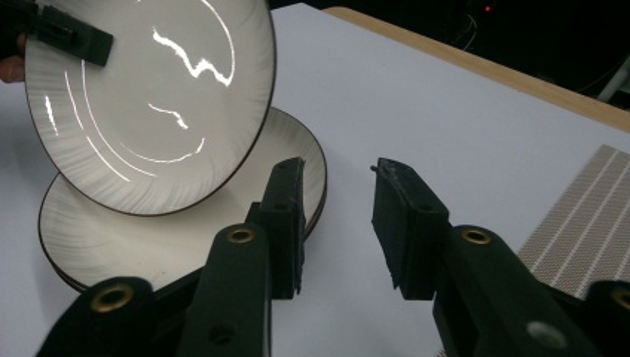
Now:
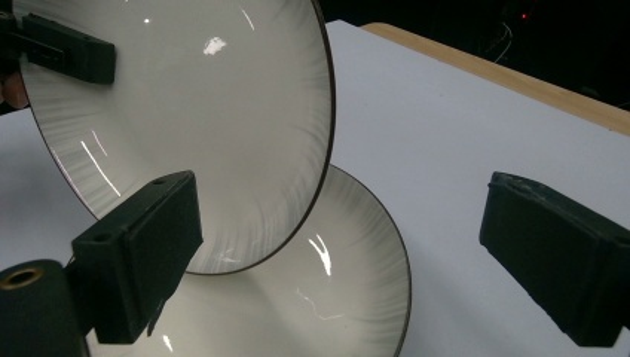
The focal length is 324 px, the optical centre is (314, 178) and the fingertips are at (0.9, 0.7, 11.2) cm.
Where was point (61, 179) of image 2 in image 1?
[37, 141]
